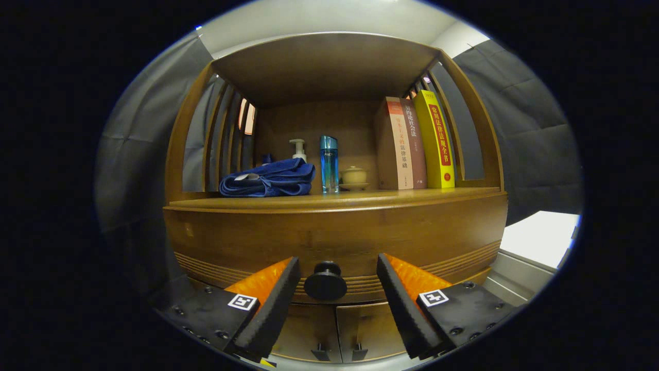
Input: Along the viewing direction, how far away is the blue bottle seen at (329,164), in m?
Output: 0.541 m.
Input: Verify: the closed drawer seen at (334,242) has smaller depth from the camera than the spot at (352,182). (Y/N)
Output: Y.
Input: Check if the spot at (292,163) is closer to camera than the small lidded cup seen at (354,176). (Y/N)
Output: Y.
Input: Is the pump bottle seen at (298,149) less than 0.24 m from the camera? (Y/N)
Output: N.
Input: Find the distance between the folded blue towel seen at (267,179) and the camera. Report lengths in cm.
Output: 34.5 cm.
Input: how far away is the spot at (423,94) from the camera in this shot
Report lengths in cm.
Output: 32.4 cm.
